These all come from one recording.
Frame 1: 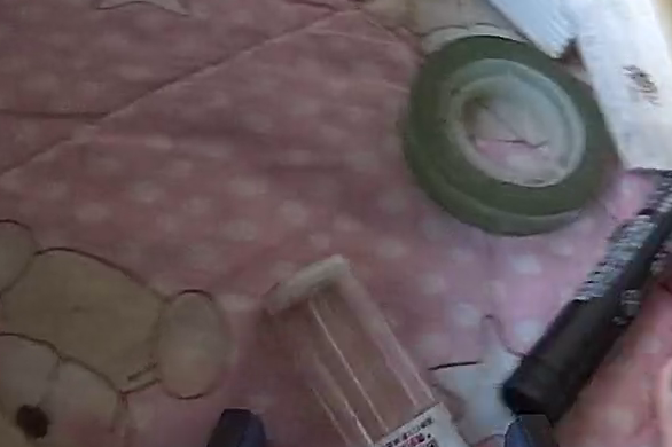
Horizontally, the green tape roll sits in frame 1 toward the right.
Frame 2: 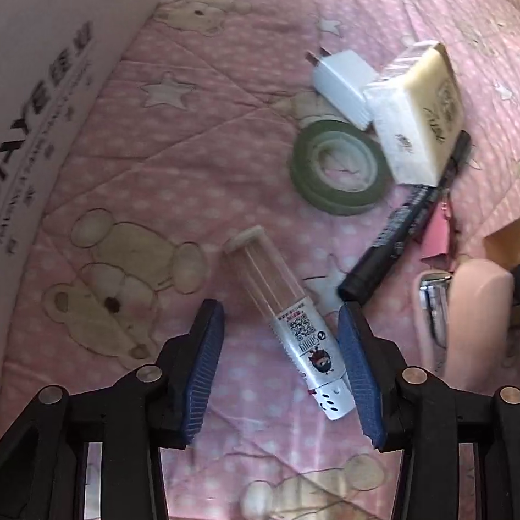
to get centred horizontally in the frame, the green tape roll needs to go left.
